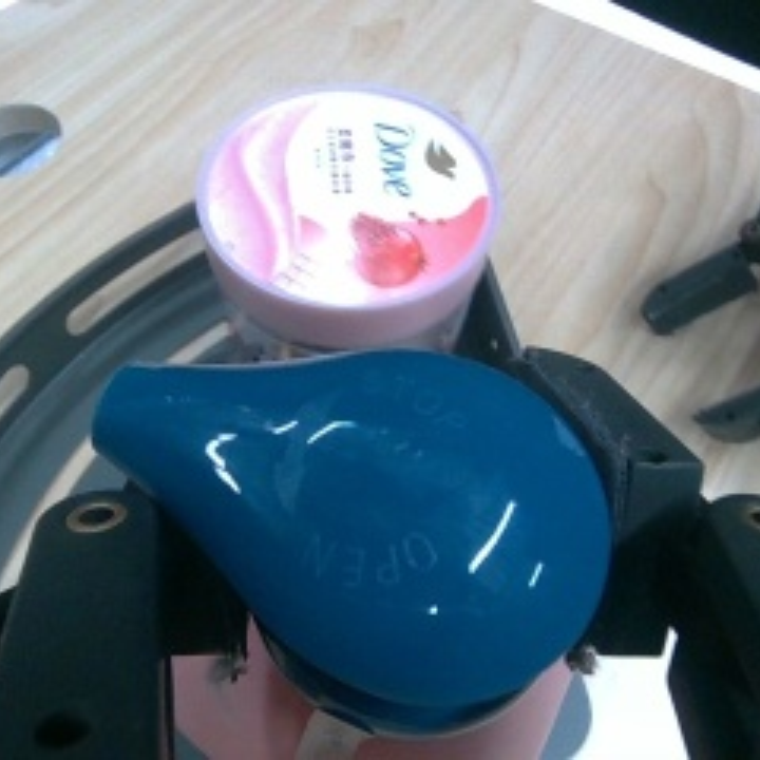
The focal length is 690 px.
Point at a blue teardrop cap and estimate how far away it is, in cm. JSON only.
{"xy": [372, 536], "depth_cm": 6.9}
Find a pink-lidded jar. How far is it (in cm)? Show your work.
Pixel: (346, 204)
Endpoints: (201, 220), (495, 220)
Size in the image = 495 - 201 = 294 px
Actual size ~ 9.1 cm
Distance = focal length * actual size / size in the image = 690 * 9.1 / 294 = 21.4 cm
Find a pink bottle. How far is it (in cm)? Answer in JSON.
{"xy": [403, 720], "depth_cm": 7.0}
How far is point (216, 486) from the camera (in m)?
0.076
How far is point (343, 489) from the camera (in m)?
0.072
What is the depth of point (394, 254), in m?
0.206
